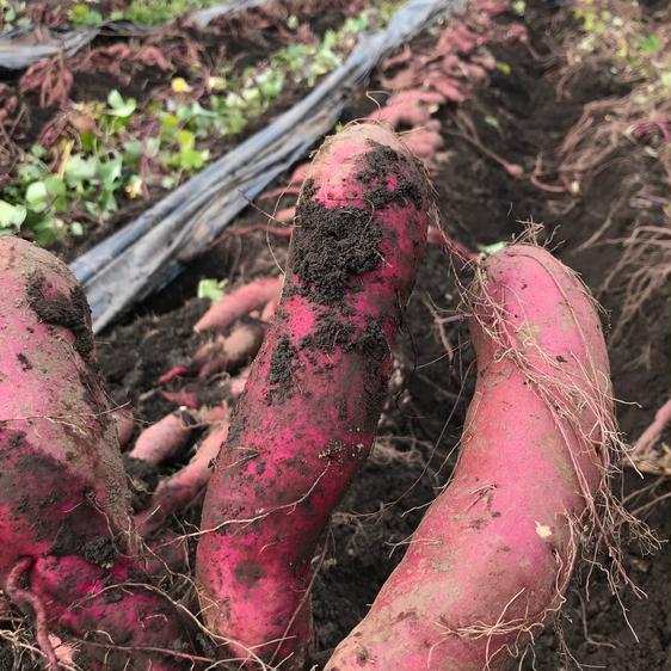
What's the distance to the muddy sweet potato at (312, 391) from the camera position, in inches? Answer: About 16.8 in.
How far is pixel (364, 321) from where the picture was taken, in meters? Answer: About 0.434 m.
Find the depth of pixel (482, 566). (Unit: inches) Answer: About 16.4 in.
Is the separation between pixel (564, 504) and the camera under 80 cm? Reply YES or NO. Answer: YES.
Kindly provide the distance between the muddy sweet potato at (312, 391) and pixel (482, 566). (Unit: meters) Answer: About 0.099 m.
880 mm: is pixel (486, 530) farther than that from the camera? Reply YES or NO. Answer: NO.
